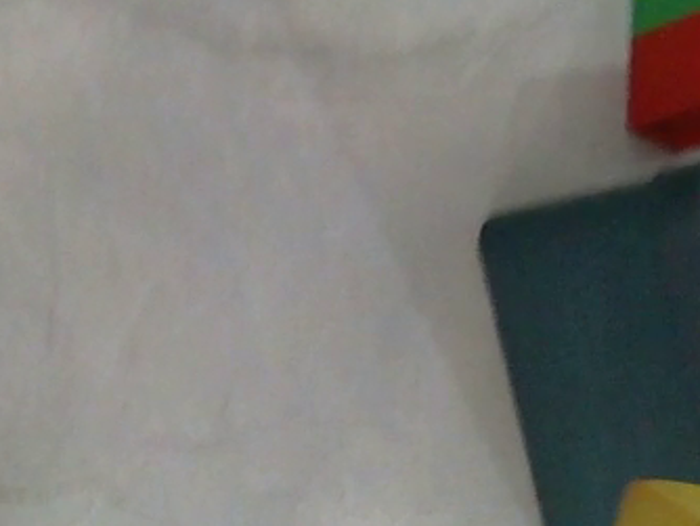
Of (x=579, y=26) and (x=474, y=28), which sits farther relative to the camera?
(x=579, y=26)

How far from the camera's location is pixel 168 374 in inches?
7.82

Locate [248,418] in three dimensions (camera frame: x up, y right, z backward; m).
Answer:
(-0.039, -0.026, -0.211)

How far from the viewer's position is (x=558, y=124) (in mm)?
298

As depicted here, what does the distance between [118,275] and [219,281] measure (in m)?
0.027

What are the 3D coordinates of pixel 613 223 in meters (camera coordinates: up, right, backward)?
(0.011, 0.068, -0.227)

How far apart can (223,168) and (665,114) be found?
17.5 cm

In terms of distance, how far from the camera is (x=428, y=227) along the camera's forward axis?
0.838 feet

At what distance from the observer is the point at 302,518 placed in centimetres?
21.7

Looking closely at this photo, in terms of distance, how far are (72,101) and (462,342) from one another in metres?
0.136

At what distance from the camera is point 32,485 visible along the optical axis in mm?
176

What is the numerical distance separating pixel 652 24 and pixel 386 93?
0.130m

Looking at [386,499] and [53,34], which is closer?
[53,34]

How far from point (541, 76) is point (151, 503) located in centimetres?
19.6

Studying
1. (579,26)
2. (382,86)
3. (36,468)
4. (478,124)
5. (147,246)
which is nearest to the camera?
(36,468)

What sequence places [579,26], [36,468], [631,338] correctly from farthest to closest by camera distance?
[579,26], [631,338], [36,468]

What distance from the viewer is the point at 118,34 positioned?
201 millimetres

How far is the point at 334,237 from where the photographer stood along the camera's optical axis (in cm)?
23.4

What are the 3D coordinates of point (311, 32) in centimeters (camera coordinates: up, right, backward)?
(6.7, -1.2, -23.8)

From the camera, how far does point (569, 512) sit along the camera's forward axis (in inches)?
10.15

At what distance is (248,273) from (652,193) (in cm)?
10.5

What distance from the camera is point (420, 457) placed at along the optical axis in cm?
24.2

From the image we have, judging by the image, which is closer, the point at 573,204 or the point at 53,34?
the point at 53,34
